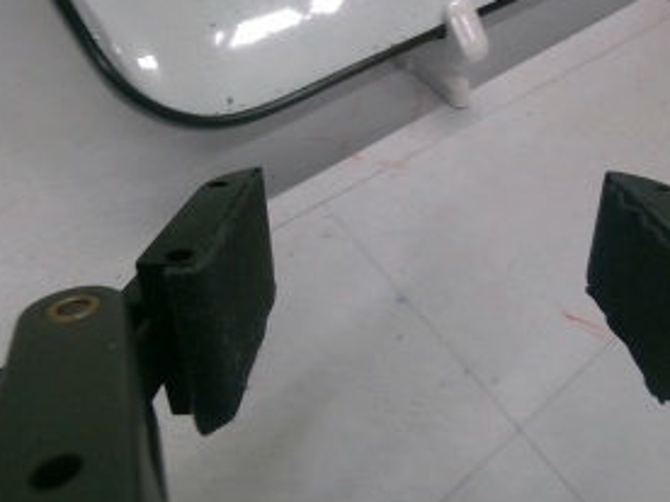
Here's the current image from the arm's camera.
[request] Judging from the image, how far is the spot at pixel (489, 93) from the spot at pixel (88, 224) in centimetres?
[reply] 15.3
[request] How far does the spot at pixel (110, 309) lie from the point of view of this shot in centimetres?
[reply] 7.9
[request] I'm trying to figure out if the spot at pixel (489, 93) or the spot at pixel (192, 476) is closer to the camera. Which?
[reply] spot at pixel (192, 476)
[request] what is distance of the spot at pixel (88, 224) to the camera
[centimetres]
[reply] 16.8
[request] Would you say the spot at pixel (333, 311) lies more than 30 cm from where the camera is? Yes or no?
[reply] no
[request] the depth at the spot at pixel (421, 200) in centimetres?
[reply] 17.8
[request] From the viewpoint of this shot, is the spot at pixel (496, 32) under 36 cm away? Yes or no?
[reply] yes
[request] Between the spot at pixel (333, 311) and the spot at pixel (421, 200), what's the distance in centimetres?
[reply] 5.2
